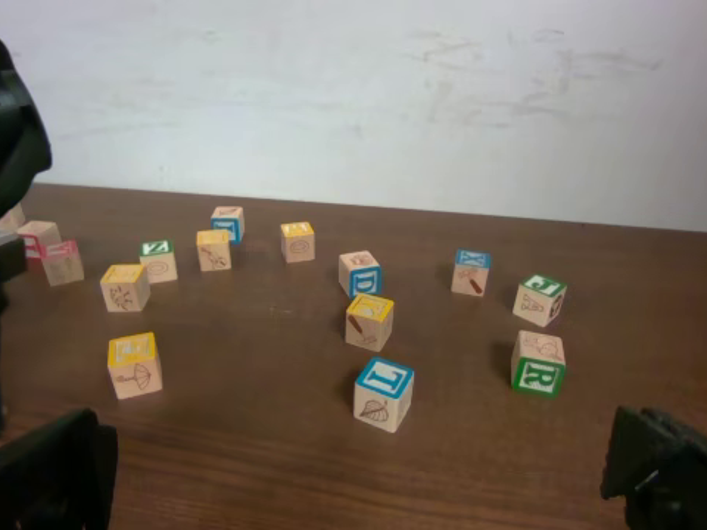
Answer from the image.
For alignment with the green-bordered cube located at x=538, y=361, the direction of travel is right.
Along the gripper's pointing direction, the green-bordered cube located at x=538, y=361 lies ahead of the fingertips by 20.4 cm.
